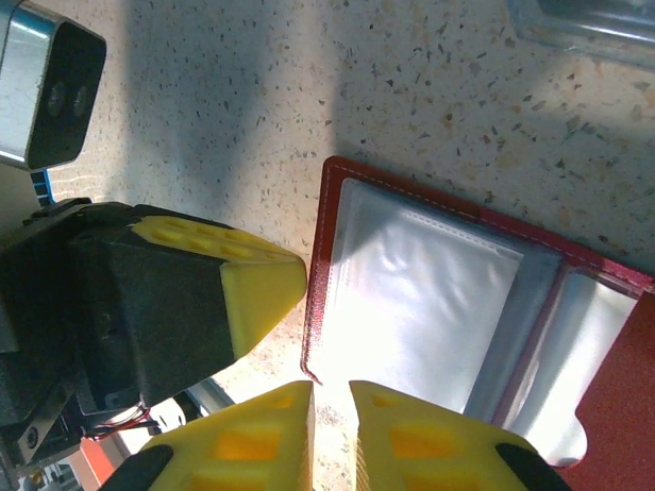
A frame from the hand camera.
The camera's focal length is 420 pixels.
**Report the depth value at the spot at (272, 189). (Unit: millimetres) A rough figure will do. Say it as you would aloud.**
One hundred eighty-six millimetres

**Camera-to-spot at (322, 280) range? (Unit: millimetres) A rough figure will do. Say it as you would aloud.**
One hundred sixty-four millimetres

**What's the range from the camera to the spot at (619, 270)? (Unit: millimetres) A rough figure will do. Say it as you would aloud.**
Ninety-five millimetres

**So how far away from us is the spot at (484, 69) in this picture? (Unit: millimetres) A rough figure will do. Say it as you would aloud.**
One hundred eight millimetres

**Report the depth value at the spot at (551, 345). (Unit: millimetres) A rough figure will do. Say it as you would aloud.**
One hundred seven millimetres

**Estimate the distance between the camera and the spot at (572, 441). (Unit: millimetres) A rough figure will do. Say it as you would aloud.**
One hundred eleven millimetres

